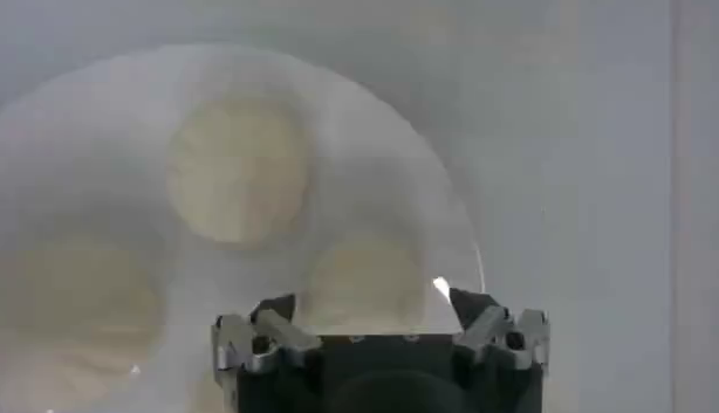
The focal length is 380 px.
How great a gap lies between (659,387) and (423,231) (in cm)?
26.3

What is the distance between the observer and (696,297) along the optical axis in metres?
0.336

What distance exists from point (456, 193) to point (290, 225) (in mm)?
118

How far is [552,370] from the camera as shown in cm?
28.9

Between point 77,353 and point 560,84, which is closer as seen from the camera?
point 77,353

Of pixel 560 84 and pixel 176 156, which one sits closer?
pixel 176 156

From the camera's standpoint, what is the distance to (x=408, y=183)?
24.6cm

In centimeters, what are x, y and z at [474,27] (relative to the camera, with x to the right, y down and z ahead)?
(8.6, -13.3, 28.4)

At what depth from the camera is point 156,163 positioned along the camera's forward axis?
0.209m

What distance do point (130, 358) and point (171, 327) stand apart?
0.026 metres

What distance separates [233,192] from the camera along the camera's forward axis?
0.730ft

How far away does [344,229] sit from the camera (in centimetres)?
24.2

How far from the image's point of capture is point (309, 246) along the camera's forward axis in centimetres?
23.6

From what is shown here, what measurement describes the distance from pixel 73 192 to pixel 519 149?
0.289 meters

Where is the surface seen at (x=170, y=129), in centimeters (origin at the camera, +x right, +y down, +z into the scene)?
(-10.5, -4.3, 21.0)

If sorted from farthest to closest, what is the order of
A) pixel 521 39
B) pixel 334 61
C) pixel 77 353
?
pixel 521 39
pixel 334 61
pixel 77 353

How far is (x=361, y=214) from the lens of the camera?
24.4 cm

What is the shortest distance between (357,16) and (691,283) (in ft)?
1.191

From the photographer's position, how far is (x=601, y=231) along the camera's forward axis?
0.311m

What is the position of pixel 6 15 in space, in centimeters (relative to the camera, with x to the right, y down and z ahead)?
(-18.5, -10.0, 19.8)

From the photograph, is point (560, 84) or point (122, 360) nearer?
point (122, 360)

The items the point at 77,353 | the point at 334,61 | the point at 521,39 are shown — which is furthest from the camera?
the point at 521,39

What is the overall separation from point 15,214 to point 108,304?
0.063 metres
